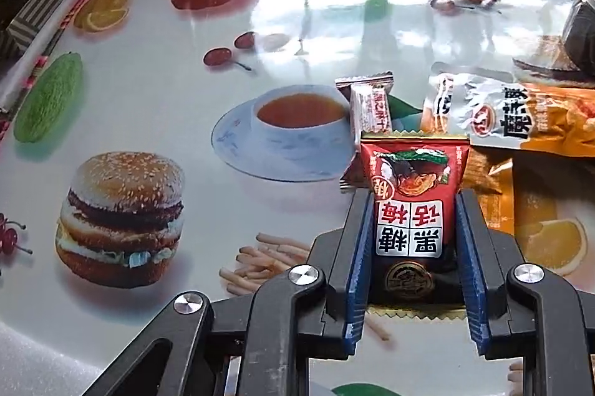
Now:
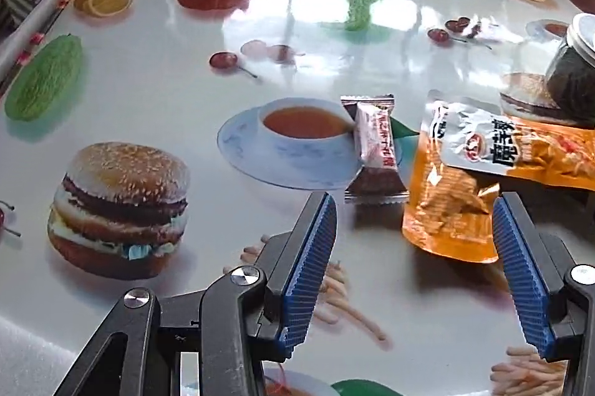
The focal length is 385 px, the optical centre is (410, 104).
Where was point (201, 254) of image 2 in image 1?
[197, 257]
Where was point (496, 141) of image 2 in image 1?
[507, 112]
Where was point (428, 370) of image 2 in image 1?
[437, 371]
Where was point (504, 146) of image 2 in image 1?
[516, 116]
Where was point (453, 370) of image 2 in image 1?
[465, 371]
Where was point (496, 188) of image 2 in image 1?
[509, 164]
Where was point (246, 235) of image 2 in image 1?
[241, 234]
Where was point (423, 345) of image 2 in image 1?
[431, 345]
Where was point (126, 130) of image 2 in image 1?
[125, 138]
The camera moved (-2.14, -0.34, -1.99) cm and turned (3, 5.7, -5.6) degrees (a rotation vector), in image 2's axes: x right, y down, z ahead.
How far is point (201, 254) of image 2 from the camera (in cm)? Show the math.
In image 1: (197, 257)
Lens distortion: too large to triangulate
Estimated depth: about 16.0 cm
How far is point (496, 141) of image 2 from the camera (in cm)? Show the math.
In image 1: (507, 112)
Lens distortion: small
Corrected for the turn = (507, 112) rotated by (-3, -5.7, 5.6) degrees = (465, 139)
Shift in x = 465 - 496 = -31 px
Pixels from centre = 465 - 410 = 55 px
Depth = (focal length * move right - pixels from centre * move ahead) / shift = (385 * (-2.14) - 55 * (-1.99)) / (-31) = (-823.9 - (-109.45)) / (-31) = -714.45 / (-31) = 23.0 cm
